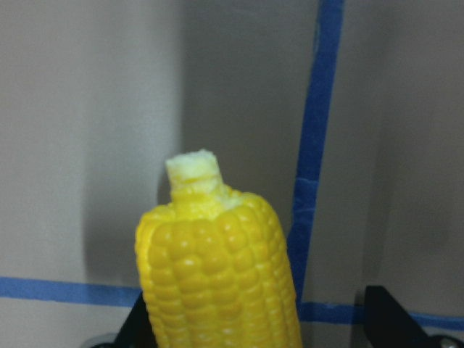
L/R offset to the corn from the tips? 0.018 m left
Robot, how far up or down in your own frame do you need to shift to line up with the corn? 0.038 m up
